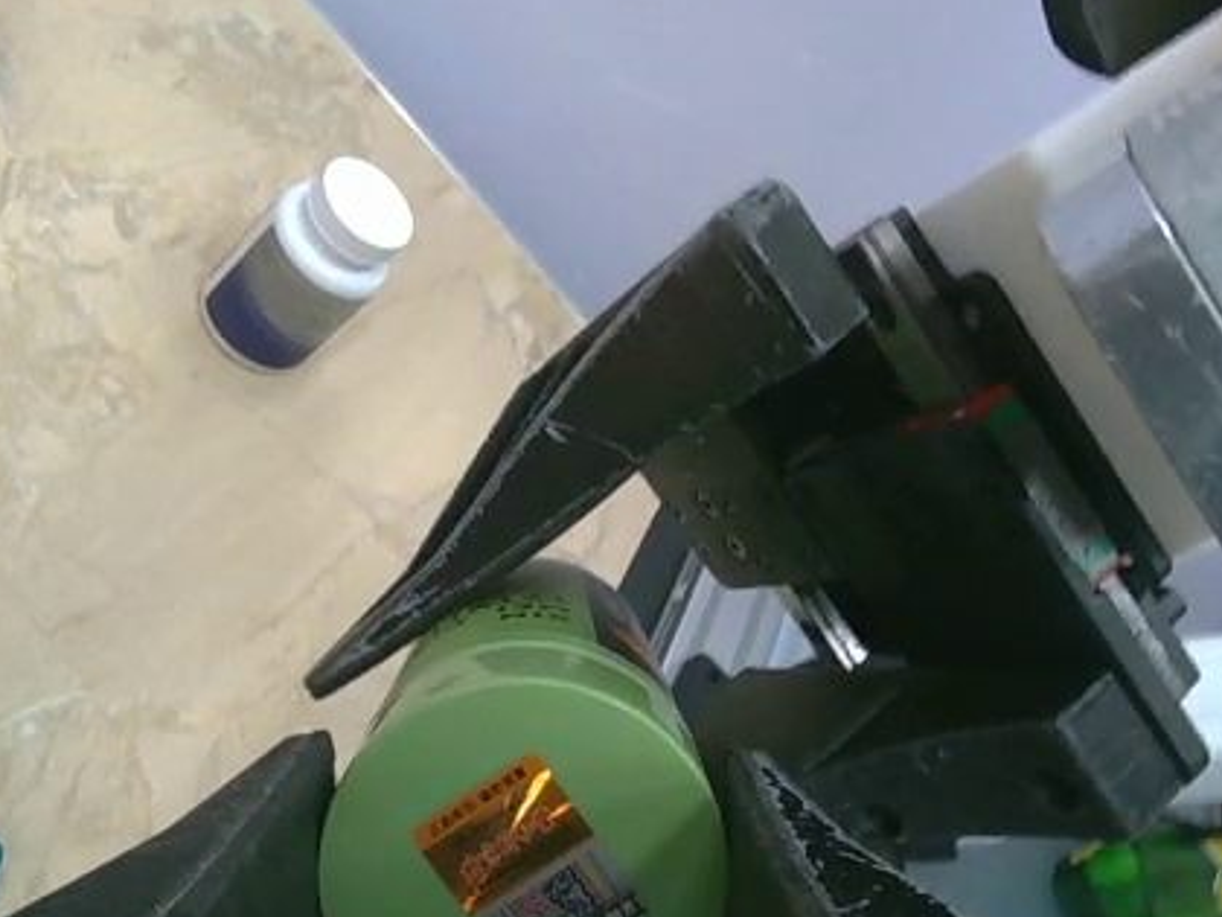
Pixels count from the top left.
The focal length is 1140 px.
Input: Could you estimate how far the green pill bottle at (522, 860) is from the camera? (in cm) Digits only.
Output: 13.2
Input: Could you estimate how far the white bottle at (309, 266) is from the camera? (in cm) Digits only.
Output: 41.9
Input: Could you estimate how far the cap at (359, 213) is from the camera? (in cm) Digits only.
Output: 41.5
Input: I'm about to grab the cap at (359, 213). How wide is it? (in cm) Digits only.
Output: 3.8
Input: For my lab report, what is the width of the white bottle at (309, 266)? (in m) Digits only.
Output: 0.046
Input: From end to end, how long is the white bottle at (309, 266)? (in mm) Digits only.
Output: 96
